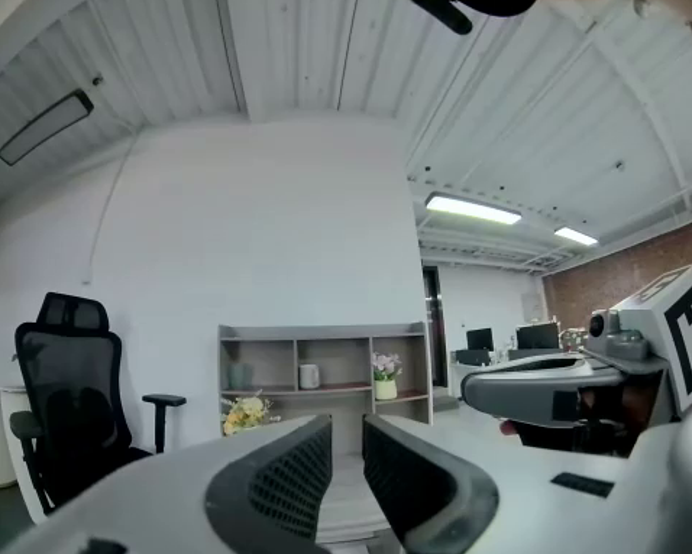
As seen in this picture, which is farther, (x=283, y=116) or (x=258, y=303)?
(x=283, y=116)

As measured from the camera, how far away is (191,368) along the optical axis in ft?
2.70

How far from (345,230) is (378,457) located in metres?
1.11

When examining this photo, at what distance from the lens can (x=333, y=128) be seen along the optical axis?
4.594 ft

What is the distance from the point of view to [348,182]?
1252 mm

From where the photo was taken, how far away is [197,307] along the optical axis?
0.91m

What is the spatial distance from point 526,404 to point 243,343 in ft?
3.31

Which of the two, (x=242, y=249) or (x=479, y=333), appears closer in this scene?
(x=242, y=249)

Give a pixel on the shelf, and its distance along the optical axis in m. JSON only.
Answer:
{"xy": [316, 366], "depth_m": 0.829}

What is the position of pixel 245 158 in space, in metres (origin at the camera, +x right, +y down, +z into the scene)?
(-0.603, -0.739, 1.217)

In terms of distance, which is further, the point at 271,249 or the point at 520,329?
the point at 520,329

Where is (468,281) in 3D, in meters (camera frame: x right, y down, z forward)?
(2.447, 0.036, 4.078)

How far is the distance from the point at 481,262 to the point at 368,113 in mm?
3627

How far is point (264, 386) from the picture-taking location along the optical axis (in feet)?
2.72

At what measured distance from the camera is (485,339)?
295.1cm

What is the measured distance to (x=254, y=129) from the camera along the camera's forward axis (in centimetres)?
131.0

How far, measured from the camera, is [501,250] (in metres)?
3.80

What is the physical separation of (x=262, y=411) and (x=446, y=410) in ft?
10.85
